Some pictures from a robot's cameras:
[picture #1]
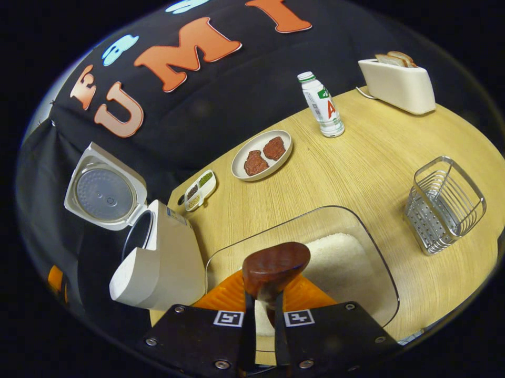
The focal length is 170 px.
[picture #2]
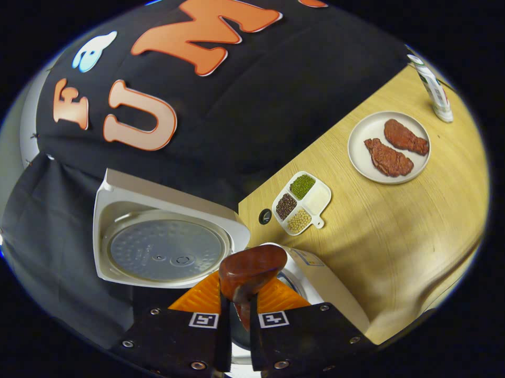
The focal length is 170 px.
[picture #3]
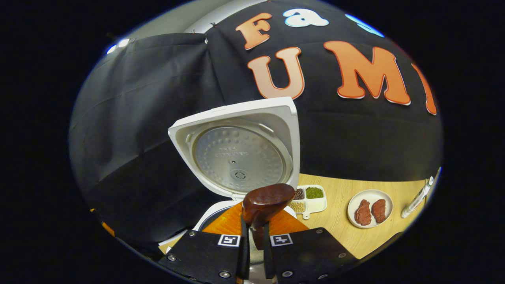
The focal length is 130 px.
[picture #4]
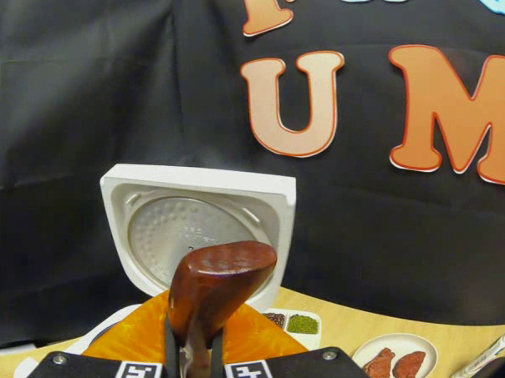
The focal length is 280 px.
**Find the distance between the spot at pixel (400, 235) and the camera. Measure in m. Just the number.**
0.583

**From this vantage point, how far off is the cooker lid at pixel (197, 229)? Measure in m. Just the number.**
0.295

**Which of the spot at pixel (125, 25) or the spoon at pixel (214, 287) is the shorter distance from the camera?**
spoon at pixel (214, 287)

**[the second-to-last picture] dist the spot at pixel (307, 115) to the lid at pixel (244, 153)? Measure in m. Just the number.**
0.452

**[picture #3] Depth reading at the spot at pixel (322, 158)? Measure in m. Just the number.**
0.579

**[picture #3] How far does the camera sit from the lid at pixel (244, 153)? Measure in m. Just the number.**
0.198

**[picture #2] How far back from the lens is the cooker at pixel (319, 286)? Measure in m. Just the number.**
0.164

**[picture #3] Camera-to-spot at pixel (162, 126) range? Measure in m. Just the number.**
0.596

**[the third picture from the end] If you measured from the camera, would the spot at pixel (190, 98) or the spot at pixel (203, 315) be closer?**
spot at pixel (203, 315)

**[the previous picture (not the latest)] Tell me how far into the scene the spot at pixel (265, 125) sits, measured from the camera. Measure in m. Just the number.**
0.163

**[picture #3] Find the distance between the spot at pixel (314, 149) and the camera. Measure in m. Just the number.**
0.584

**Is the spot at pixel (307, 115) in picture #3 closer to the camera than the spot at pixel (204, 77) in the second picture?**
nope

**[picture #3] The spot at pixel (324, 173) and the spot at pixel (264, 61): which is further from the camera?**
spot at pixel (324, 173)

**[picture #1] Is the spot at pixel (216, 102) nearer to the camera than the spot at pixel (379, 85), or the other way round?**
spot at pixel (379, 85)

